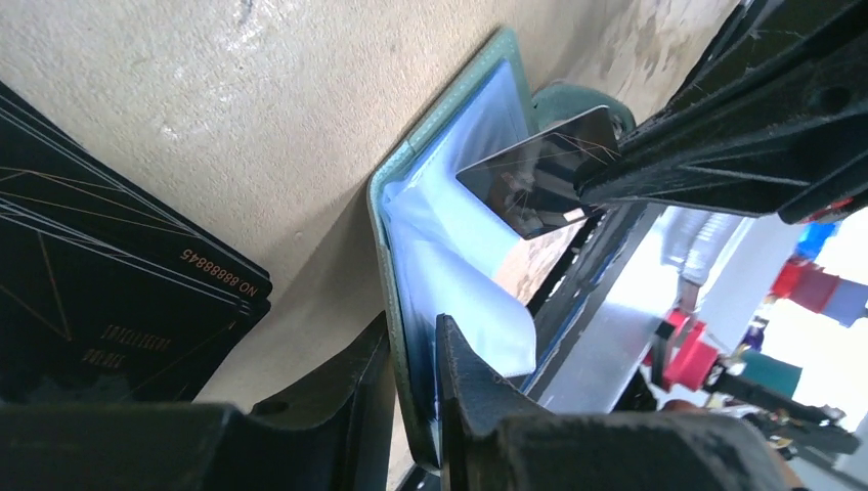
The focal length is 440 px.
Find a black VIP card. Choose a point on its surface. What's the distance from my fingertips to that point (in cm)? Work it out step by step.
Where the fingertips would meet: pixel (417, 321), depth ≈ 14.8 cm
Black VIP card: pixel (519, 181), depth ≈ 17.4 cm
Forward = object depth − fingertip depth = 17.4 − 14.8 = 2.6 cm
Right of the fingertips ≈ 3.9 cm
Down from the fingertips ≈ -5.1 cm
Straight-line distance = √(forward² + right² + down²) = √(2.6² + 3.9² + (-5.1)²) = 6.9 cm
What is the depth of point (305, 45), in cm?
10.9
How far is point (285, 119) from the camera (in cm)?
11.3
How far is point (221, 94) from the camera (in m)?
0.099
